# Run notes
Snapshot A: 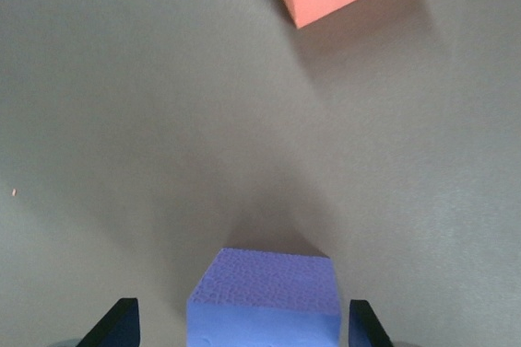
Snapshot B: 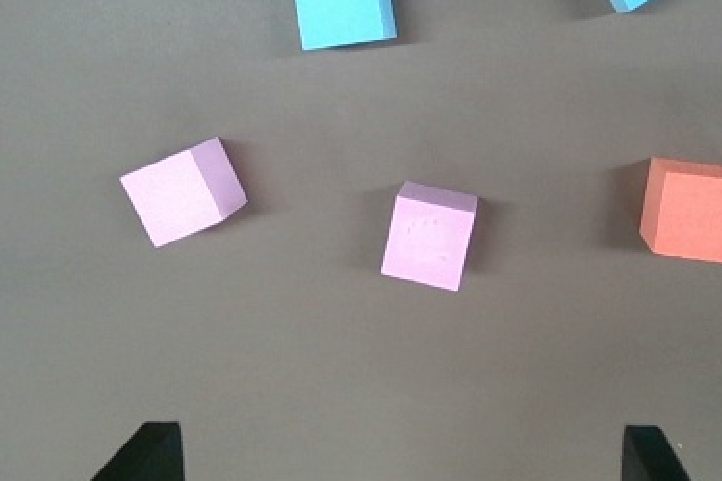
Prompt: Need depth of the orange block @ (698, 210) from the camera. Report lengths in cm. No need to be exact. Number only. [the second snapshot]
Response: 54

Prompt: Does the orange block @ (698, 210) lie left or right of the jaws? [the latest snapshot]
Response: right

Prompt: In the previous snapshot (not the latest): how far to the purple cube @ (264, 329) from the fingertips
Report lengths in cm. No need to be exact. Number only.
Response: 3

